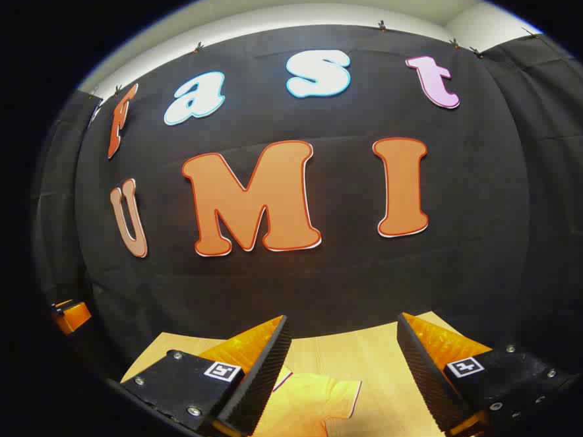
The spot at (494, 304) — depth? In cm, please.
39.9
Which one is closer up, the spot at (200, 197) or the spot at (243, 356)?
spot at (243, 356)
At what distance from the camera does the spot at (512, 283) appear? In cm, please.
34.9
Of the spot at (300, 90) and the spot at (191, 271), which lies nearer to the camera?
spot at (300, 90)
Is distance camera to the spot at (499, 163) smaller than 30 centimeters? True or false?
False.
